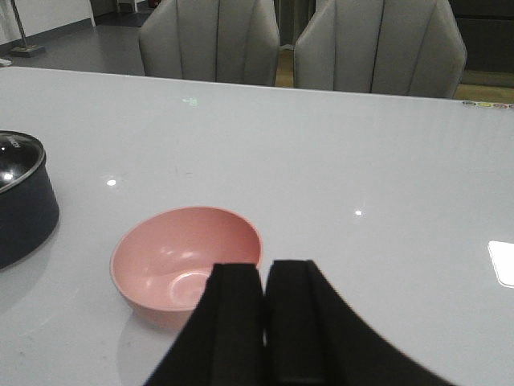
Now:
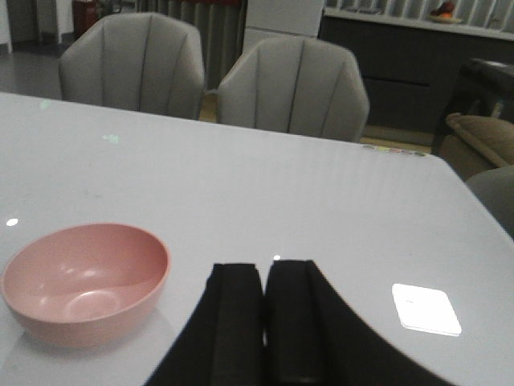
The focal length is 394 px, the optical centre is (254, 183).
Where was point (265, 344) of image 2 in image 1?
on the gripper
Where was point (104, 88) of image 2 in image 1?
[181, 56]
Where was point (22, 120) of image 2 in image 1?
[112, 99]
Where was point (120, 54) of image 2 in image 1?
[194, 21]
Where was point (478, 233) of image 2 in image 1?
out of view
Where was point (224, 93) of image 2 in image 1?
[300, 52]
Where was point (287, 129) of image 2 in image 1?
[371, 86]
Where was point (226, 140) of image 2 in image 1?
[306, 106]
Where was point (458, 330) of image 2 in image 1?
out of view
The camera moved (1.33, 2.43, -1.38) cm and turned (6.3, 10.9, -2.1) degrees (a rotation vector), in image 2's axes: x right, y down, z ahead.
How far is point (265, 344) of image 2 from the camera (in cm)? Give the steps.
Match in image 1: it moves with the camera, so can't triangulate
Depth ≈ 8.1 cm
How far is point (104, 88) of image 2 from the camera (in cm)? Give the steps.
Match in image 1: (181, 56)
Lens distortion: small
With the camera's turn undone = (181, 56) rotated by (-6.3, -10.9, 2.1) degrees = (107, 93)
Disparity in y = 93 − 88 = 5 px, too small to triangulate
Depth ≈ 130.8 cm
